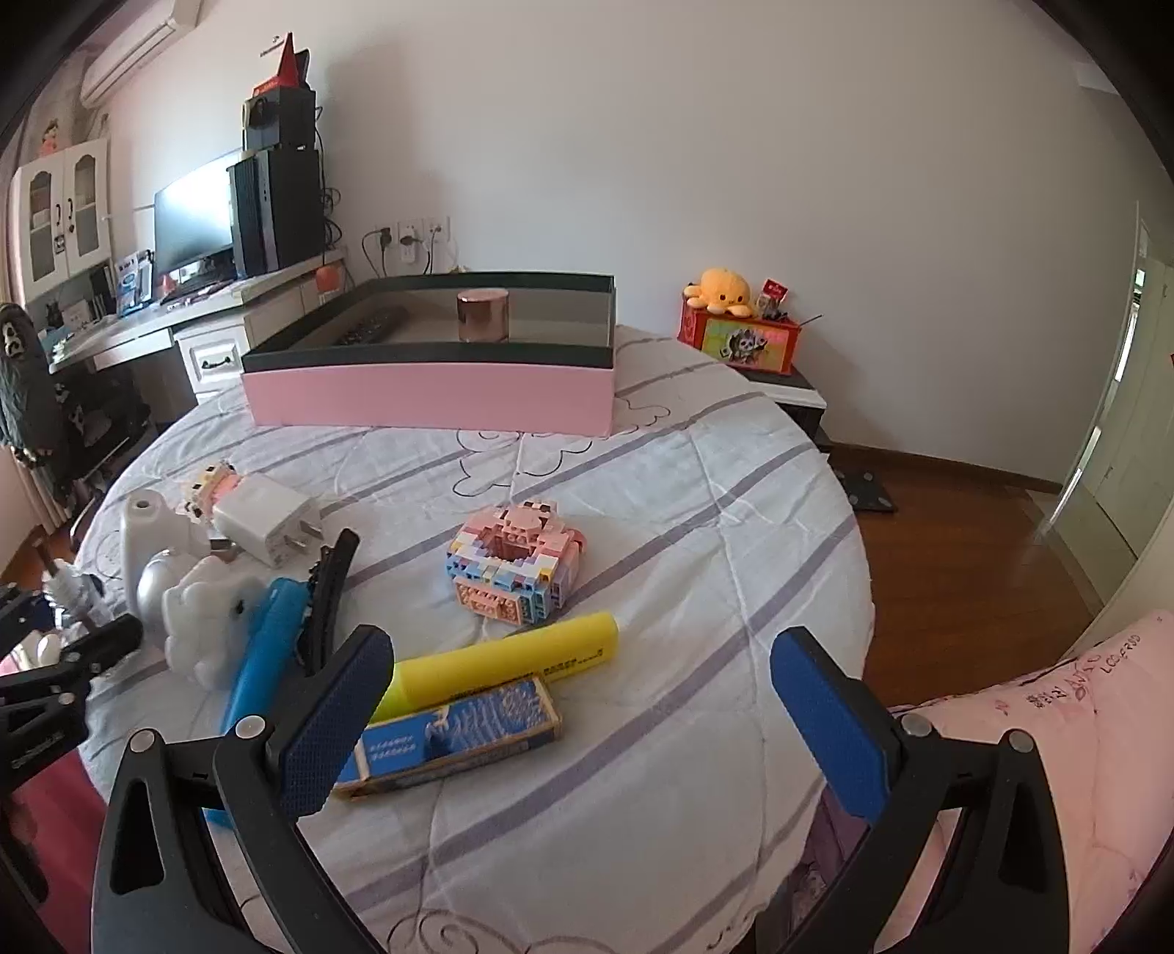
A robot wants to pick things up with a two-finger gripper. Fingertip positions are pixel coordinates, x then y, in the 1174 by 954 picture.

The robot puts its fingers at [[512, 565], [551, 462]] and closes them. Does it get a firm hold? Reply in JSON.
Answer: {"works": false, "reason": "finger_hits_object"}

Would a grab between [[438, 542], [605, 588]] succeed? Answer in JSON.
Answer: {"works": true}

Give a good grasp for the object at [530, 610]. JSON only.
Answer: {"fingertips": [[440, 549], [597, 590]]}

